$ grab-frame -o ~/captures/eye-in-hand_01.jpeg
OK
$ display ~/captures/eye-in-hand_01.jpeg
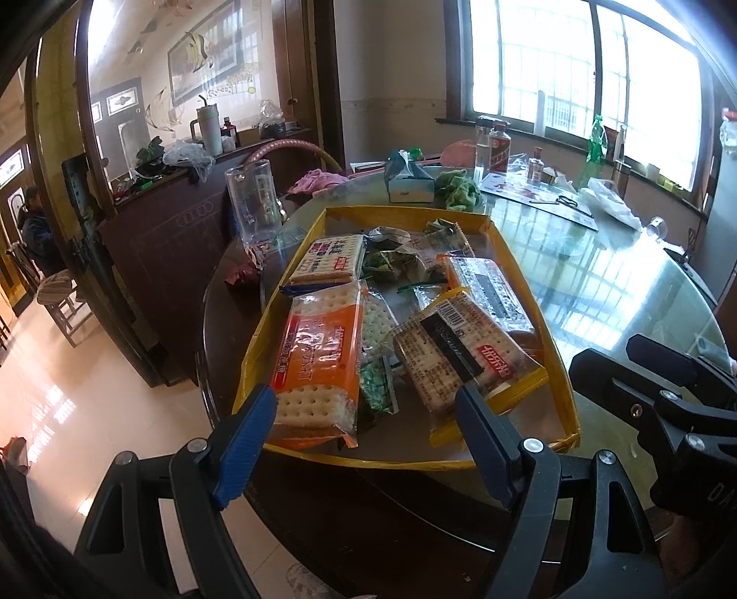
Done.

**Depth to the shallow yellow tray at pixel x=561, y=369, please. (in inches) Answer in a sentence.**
It's roughly 6.6 inches from the lens.

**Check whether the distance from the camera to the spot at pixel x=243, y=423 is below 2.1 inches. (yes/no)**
No.

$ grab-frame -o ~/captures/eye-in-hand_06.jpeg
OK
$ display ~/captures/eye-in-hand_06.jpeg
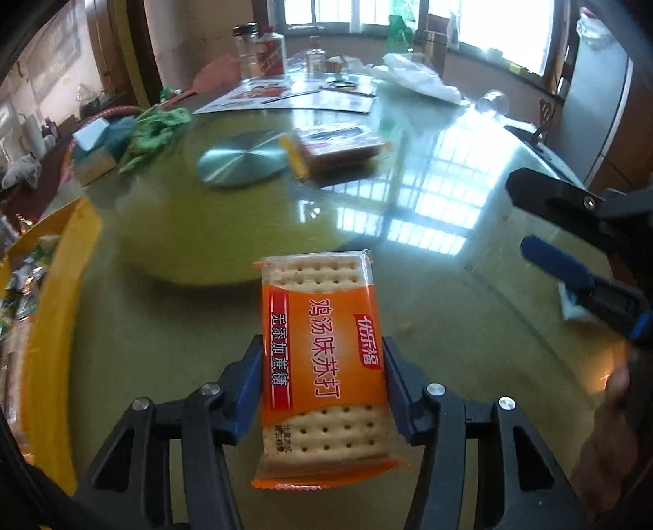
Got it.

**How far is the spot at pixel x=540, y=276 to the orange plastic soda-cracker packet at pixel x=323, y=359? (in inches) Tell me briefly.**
Close to 8.9 inches.

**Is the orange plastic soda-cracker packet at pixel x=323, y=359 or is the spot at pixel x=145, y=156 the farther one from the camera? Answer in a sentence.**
The farther one is the spot at pixel x=145, y=156.

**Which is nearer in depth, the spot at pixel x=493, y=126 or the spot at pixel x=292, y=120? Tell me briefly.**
The spot at pixel x=292, y=120, by the look of it.

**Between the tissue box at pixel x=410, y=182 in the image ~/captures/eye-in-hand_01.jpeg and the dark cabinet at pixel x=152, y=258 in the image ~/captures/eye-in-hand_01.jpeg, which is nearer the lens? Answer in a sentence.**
The tissue box sits closer.

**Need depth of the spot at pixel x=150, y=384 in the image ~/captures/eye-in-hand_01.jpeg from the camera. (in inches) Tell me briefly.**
Looks like 42.4 inches.

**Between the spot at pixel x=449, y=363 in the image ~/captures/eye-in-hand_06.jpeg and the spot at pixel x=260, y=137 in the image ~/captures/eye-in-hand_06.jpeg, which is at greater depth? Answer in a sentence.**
The farther one is the spot at pixel x=260, y=137 in the image ~/captures/eye-in-hand_06.jpeg.

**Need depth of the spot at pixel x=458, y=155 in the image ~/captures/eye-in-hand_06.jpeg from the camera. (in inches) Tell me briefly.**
Somewhere near 10.7 inches.

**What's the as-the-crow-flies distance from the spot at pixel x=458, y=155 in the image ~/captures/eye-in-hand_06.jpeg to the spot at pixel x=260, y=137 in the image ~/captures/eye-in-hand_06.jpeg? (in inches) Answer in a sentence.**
I'd say 10.1 inches.

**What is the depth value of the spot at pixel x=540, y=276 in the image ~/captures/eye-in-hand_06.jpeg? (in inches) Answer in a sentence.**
I'd estimate 7.0 inches.

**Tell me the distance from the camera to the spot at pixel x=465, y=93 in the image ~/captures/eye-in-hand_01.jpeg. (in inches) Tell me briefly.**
Close to 51.1 inches.

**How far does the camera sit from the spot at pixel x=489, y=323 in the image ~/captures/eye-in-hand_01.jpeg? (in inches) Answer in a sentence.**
The spot at pixel x=489, y=323 in the image ~/captures/eye-in-hand_01.jpeg sits about 7.0 inches away.

